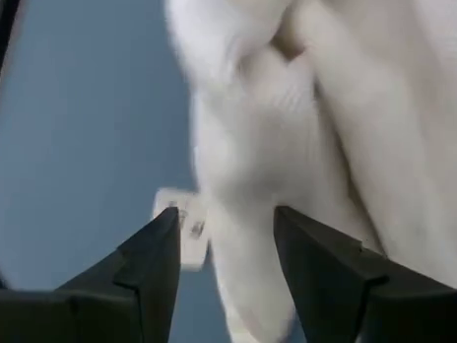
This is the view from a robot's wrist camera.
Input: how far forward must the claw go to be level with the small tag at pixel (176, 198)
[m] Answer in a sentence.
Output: Measured along the approach axis, the fingertips are short of the small tag at pixel (176, 198) by 0.102 m.
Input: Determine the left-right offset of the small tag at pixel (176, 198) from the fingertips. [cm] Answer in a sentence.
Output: The lateral move that lines the hand up with the small tag at pixel (176, 198) is 2.3 cm to the left.
